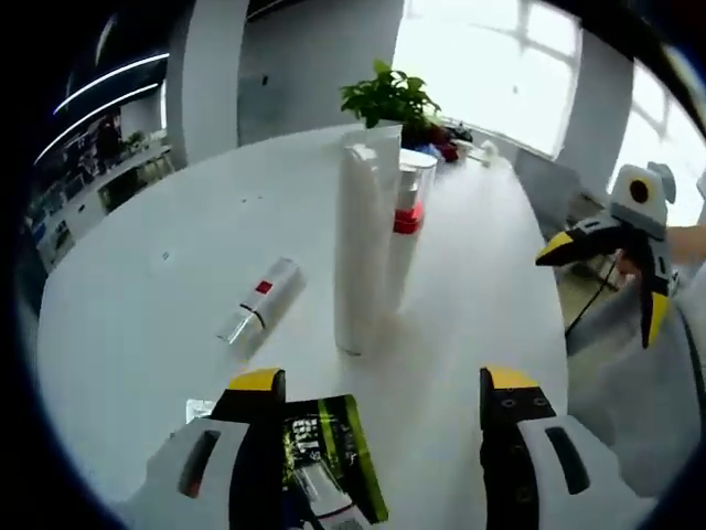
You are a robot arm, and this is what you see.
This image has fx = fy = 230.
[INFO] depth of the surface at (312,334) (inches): 8.7
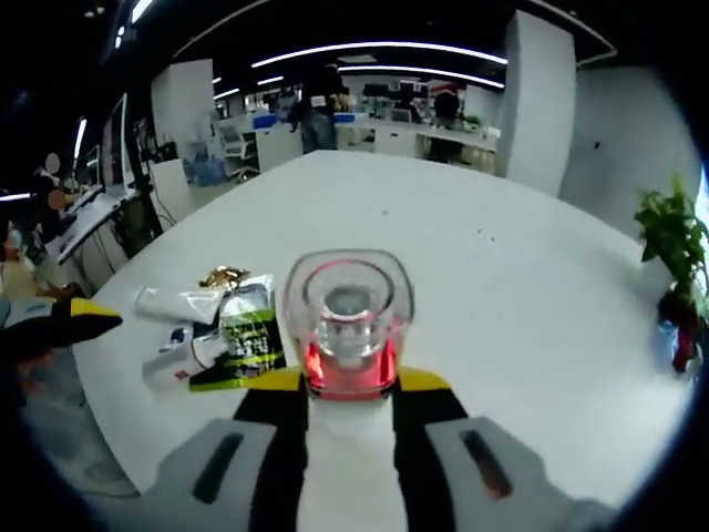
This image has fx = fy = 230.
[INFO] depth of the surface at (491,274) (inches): 12.4
